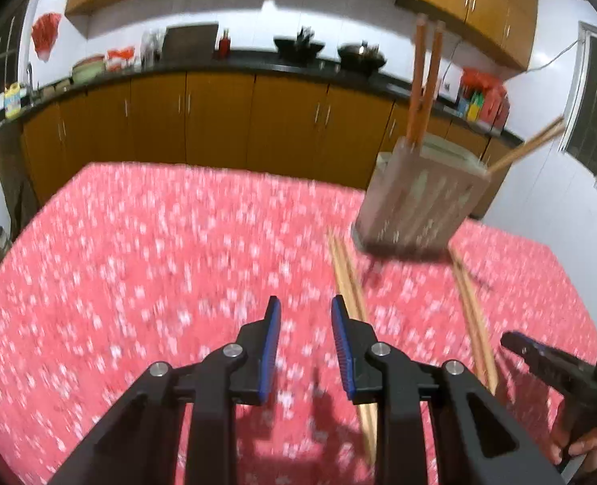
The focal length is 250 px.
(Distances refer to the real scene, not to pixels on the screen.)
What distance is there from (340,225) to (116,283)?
0.279 meters

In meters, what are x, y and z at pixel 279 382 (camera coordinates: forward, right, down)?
(0.167, -0.015, 0.107)

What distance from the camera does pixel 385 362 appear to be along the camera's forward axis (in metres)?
0.071

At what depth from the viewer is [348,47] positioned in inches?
43.94

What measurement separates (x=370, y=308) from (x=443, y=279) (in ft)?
0.422

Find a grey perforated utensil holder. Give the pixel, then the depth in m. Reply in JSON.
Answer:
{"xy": [422, 204], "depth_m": 0.240}

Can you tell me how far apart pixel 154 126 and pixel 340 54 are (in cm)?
119.6

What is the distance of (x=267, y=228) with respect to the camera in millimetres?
296

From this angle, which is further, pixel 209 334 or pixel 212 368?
pixel 209 334

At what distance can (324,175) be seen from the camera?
1462mm

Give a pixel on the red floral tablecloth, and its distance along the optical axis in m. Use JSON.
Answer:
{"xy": [155, 271], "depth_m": 0.219}

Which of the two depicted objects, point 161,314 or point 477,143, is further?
point 477,143

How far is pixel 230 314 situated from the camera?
0.204 metres

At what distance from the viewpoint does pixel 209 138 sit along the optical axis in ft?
4.125

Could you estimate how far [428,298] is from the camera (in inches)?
9.97

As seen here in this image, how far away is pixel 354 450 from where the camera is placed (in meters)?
0.130

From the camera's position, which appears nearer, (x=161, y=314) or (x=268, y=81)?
(x=161, y=314)

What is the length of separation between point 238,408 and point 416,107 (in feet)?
0.876

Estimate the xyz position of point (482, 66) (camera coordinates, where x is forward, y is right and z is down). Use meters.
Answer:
(1.257, 1.570, -1.534)
